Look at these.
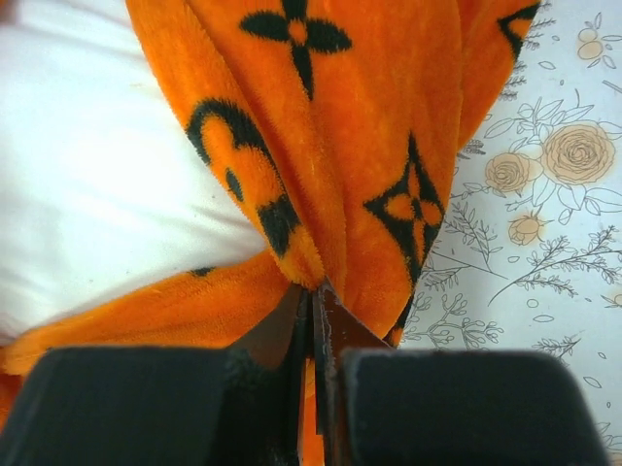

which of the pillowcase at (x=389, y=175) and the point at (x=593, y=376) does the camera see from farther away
I'd go with the point at (x=593, y=376).
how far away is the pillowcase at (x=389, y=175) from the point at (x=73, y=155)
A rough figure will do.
That's roughly 142 mm.
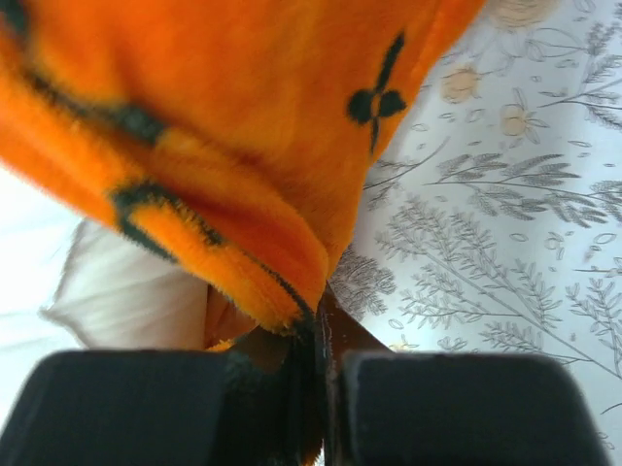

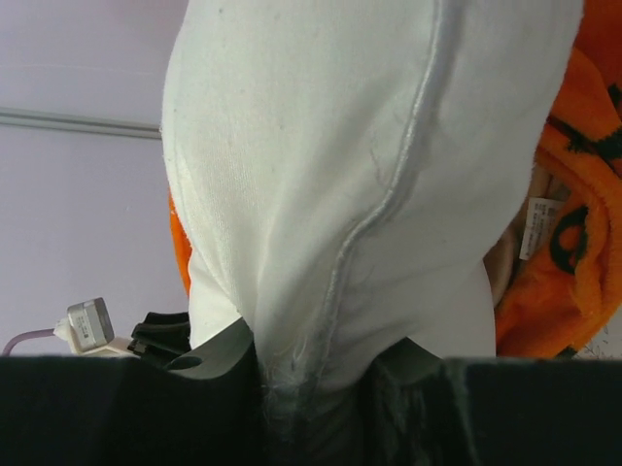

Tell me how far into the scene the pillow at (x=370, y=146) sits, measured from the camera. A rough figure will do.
Somewhere near 78 mm.
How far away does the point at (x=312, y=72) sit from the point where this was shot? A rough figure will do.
82 mm or so.
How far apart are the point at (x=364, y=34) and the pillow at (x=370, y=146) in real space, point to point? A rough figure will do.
My estimate is 23 mm.
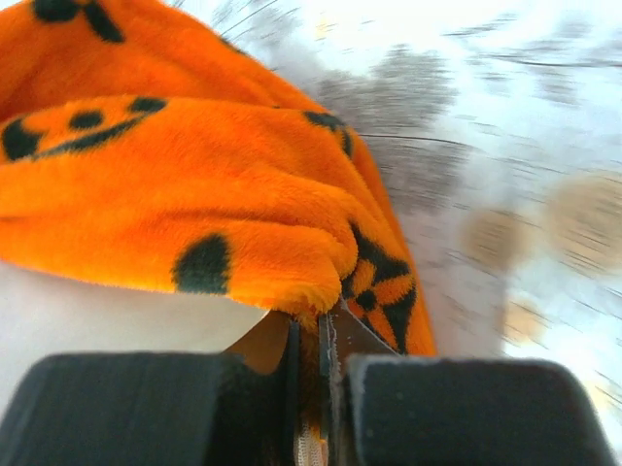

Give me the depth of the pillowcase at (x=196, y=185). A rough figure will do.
Depth: 141 mm.
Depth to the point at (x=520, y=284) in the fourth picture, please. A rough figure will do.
Maybe 167 mm.
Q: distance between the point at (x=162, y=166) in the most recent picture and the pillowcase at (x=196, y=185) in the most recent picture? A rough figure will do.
Around 17 mm.
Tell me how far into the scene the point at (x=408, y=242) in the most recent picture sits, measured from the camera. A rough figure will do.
It's 207 mm away.
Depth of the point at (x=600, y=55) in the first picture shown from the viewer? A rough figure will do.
I'd say 235 mm.
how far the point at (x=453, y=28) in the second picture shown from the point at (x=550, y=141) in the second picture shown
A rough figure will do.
Around 81 mm.
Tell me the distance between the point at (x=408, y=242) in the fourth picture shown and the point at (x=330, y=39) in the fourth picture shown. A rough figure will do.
Somewhere around 133 mm.
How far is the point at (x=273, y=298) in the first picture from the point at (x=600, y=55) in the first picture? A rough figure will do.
Estimated: 251 mm.
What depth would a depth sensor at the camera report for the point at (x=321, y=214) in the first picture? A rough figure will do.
I'd say 150 mm.
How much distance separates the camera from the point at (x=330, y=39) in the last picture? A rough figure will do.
Roughly 230 mm.
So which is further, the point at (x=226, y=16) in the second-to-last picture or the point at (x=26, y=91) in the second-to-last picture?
the point at (x=26, y=91) in the second-to-last picture
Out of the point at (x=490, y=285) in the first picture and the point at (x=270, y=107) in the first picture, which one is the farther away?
The point at (x=490, y=285) in the first picture.
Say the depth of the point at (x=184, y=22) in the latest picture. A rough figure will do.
Approximately 195 mm.
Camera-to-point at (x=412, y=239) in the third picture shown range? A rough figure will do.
Approximately 85 mm.
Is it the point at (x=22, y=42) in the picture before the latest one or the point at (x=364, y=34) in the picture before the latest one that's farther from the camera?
The point at (x=22, y=42) in the picture before the latest one is the more distant one.
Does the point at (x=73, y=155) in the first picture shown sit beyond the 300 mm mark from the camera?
No.
